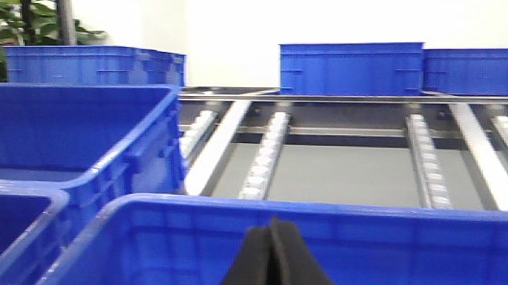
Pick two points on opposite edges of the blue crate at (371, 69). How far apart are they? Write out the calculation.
Physical span ≈ 42.7 cm
Opposite edges: (280, 69), (422, 69)
Span in pixels = 422 - 280 = 142 px
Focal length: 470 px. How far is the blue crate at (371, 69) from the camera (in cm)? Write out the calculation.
Distance from the camera = focal length · physical span / span in pixels = 470 · 42.7 / 142 = 141.3 cm
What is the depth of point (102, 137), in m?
0.832
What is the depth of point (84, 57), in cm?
159.9
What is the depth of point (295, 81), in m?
1.502
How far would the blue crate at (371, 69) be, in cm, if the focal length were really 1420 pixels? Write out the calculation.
Distance from the camera = focal length · physical span / span in pixels = 1420 · 42.7 / 142 = 427.0 cm
